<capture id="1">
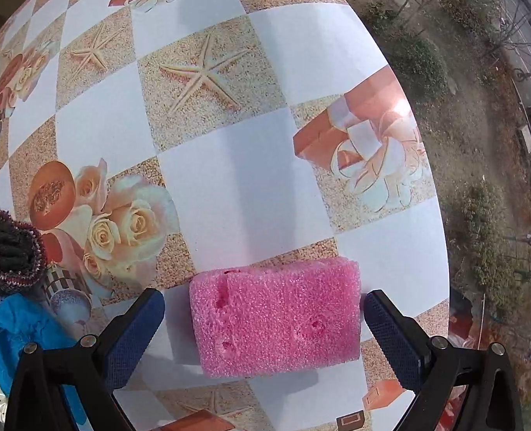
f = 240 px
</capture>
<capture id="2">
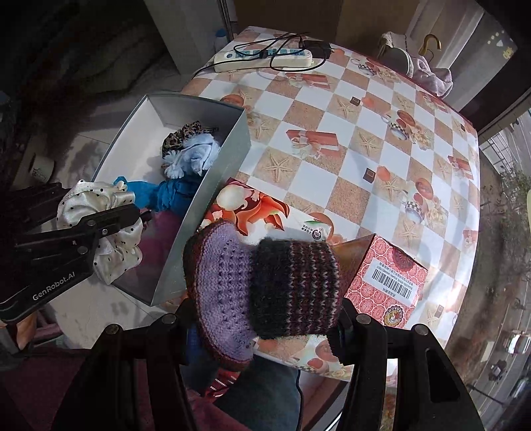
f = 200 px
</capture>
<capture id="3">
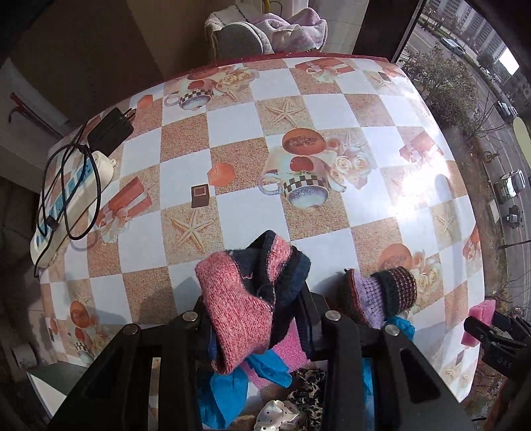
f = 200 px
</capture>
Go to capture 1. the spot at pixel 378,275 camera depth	0.10 m
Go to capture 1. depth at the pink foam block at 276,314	0.08 m
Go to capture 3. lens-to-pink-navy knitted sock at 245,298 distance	0.08 m
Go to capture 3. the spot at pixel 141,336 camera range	0.06 m
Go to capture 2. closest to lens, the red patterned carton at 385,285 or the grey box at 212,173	the red patterned carton
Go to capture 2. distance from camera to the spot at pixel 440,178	0.32 m
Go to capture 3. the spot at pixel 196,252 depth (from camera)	0.20 m
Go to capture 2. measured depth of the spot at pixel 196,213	0.24 m
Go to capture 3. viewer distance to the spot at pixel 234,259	0.10 m
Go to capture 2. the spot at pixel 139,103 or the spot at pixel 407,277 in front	the spot at pixel 407,277
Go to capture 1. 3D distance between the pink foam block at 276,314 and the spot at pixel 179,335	0.06 m
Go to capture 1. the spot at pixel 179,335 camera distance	0.10 m
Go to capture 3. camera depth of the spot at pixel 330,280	0.19 m
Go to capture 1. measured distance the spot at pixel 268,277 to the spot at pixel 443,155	1.00 m
